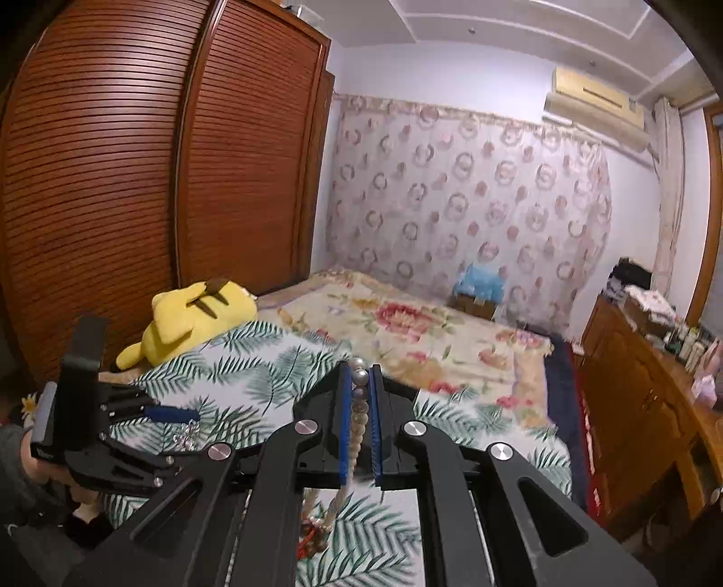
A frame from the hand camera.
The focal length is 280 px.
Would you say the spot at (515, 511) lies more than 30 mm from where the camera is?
Yes.
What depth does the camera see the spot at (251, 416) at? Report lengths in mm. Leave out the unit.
357
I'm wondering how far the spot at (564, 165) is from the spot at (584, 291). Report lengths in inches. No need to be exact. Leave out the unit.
38
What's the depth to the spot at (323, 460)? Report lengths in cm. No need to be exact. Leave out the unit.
7
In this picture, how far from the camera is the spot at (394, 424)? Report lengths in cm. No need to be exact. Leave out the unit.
8
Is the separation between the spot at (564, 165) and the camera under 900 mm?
No.
